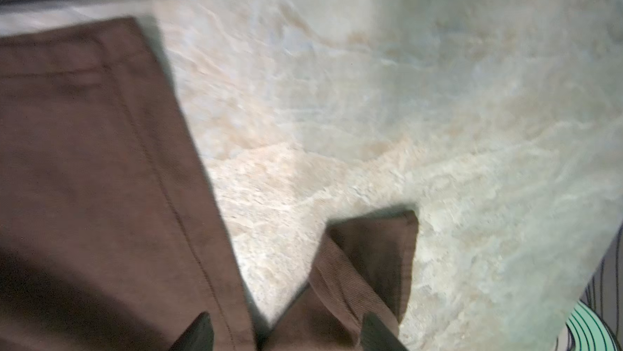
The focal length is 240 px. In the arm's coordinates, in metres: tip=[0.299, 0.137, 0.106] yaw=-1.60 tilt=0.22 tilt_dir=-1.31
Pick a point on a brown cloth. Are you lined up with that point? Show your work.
Brown cloth: at (94, 254)
Where the gripper would land: (256, 205)
Offset right in the image ≈ -0.117 m
Offset up in the image ≈ -0.023 m
Image right, in the arm's axes = (cos(yaw), sin(yaw)) = (cos(-1.60), sin(-1.60)) = (-0.029, -1.000)
Image up, in the arm's axes = (-sin(yaw), cos(yaw)) = (1.000, -0.029)
Move = offset right * image right + offset up * image up = -0.117 * (-0.029, -1.000) + (-0.023) * (1.000, -0.029) = (-0.020, 0.118) m
Goal = tip + move = (0.299, 0.137) + (-0.020, 0.118) = (0.279, 0.255) m
Distance to move = sqrt((-0.020)^2 + 0.118^2) = 0.120 m
Lined up (within 0.02 m)? 0.120 >= 0.02, so no
